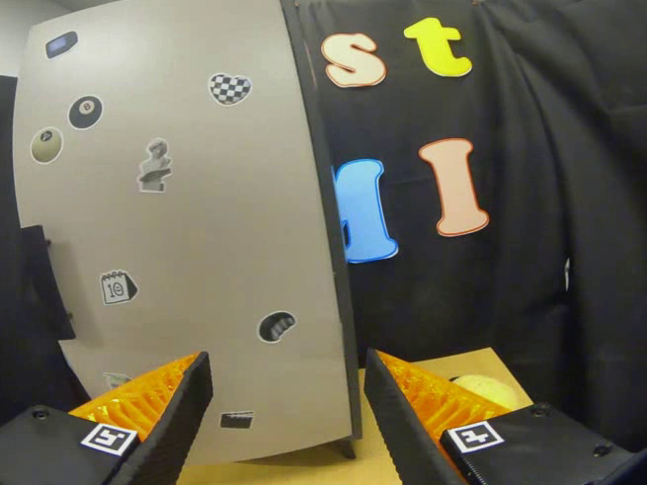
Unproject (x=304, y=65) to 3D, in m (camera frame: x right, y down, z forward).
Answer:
(-0.016, -0.230, 0.309)

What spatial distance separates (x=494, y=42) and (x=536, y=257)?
78.0 centimetres

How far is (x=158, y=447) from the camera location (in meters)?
0.064

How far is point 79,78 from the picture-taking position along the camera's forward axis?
21.2 cm

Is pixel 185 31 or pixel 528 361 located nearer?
pixel 185 31

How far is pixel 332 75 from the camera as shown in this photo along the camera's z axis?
0.790 metres

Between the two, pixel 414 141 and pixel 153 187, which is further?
pixel 414 141

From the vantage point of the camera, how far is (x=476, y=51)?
0.758 metres

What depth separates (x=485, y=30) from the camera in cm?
73.0

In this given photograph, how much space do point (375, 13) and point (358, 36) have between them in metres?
0.146

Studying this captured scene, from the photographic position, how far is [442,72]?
784 mm

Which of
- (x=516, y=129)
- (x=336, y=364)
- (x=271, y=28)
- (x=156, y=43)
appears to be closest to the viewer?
(x=156, y=43)

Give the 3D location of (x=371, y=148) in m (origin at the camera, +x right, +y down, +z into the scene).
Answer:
(0.138, -0.290, 0.825)

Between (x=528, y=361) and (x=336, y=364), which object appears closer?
(x=336, y=364)

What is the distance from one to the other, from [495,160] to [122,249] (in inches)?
36.64

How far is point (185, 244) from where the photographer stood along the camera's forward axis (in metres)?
0.293

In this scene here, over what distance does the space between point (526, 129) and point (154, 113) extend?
937 millimetres

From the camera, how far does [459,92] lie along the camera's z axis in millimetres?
787

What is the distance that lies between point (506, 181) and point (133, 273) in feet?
3.038

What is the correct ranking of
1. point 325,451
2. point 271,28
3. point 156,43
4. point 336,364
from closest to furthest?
point 156,43 → point 271,28 → point 336,364 → point 325,451

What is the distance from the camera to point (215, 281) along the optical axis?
0.311 metres

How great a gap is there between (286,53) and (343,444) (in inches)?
29.35

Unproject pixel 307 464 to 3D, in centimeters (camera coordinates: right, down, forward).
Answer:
(-1.2, 48.8, 46.6)
